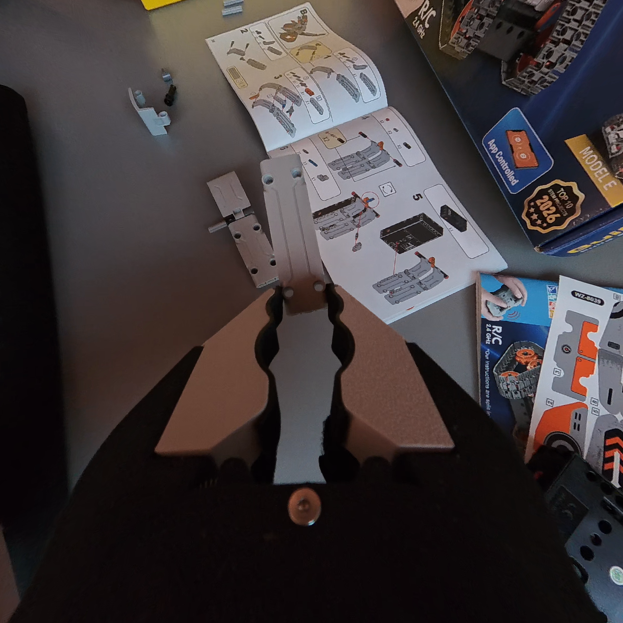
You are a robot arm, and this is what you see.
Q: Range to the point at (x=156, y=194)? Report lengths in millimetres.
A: 245 mm or so.
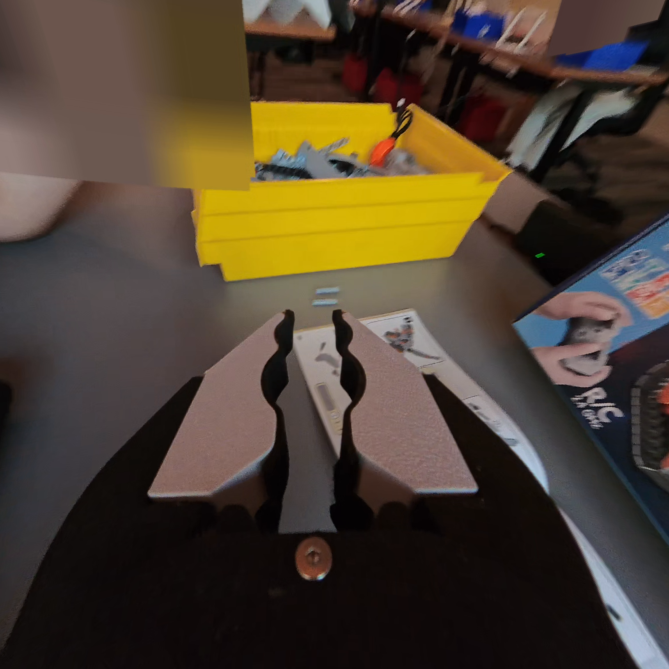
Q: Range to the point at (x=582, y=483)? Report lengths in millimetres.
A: 218 mm or so.
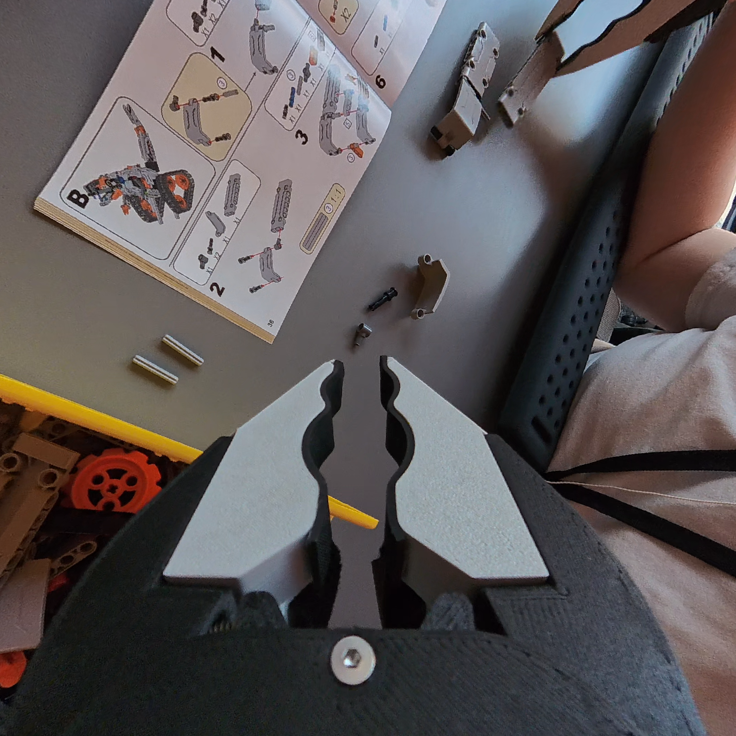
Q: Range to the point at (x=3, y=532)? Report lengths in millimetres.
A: 141 mm or so.
